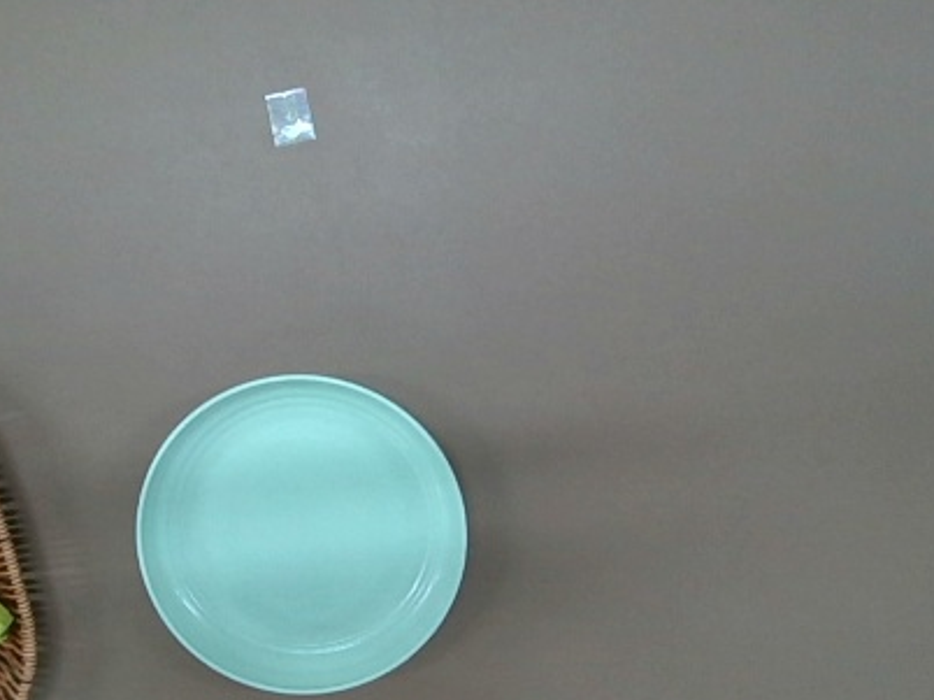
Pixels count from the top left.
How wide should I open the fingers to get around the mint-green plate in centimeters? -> Something like 19.7 centimeters.
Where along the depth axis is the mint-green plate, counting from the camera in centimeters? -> Close to 55.8 centimeters.
